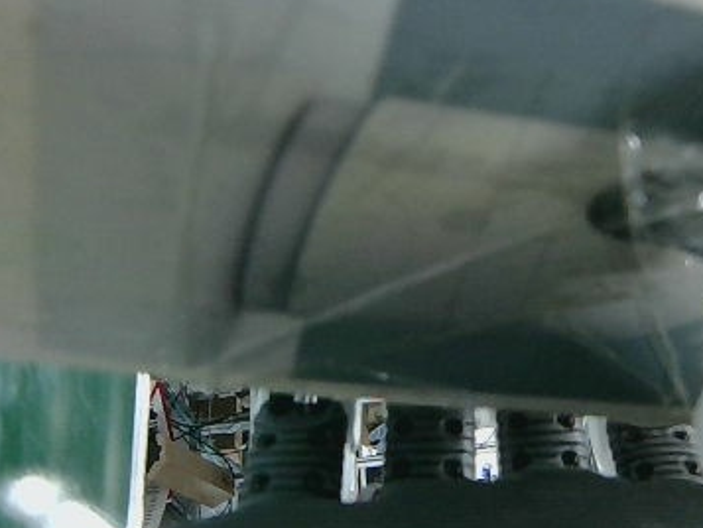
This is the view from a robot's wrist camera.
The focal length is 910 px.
> Between the box at column 294, row 129 and the spot at pixel column 457, row 119, what's the distance in m?
0.017m
> How far into the scene is the box at column 294, row 129, counting from the camera in m?
0.095m
> The spot at pixel column 213, row 369 or the spot at pixel column 457, row 119: which one is farther away from the camera?
The spot at pixel column 213, row 369
